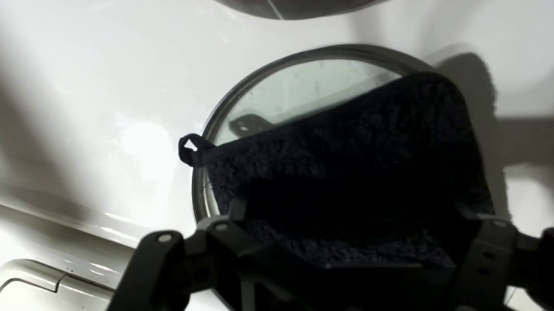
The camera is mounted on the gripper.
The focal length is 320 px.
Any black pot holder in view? Yes.
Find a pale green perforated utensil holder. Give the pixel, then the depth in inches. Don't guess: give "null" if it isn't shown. null
